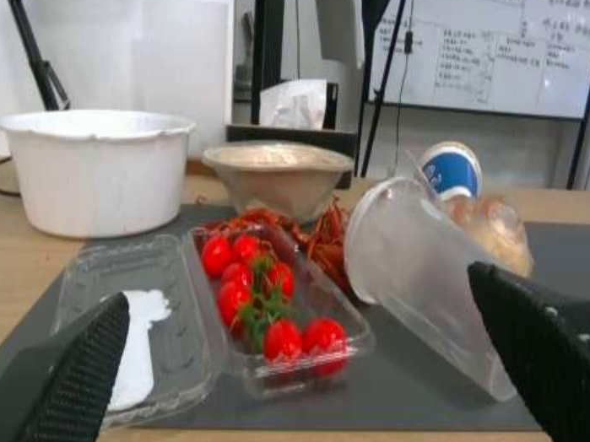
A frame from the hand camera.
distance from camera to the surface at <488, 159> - 315.1 centimeters
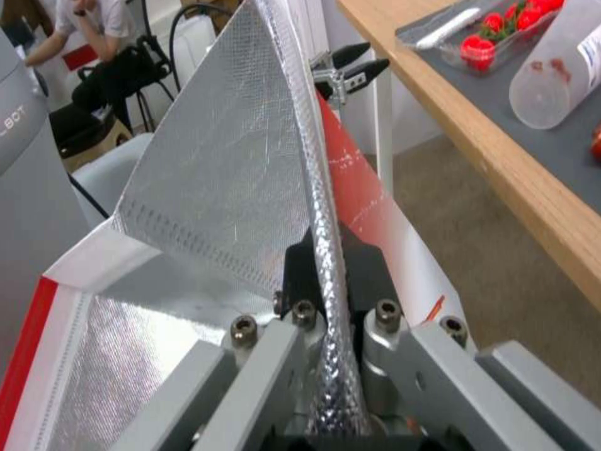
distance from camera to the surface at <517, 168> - 28.8 centimeters
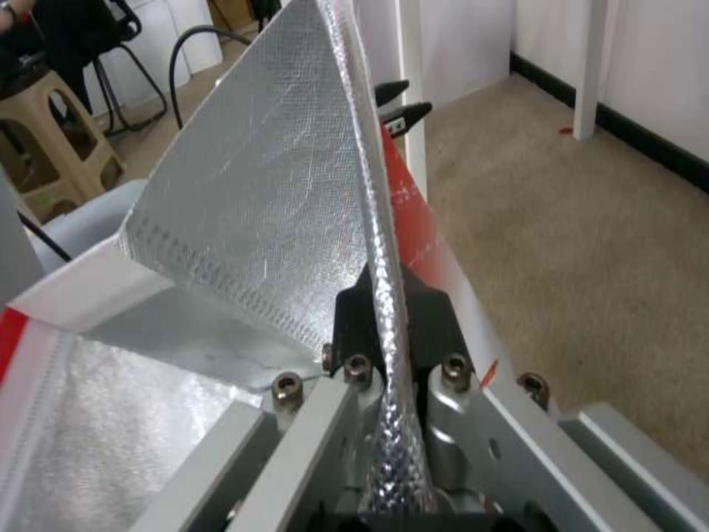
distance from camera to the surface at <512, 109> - 125.3 centimeters
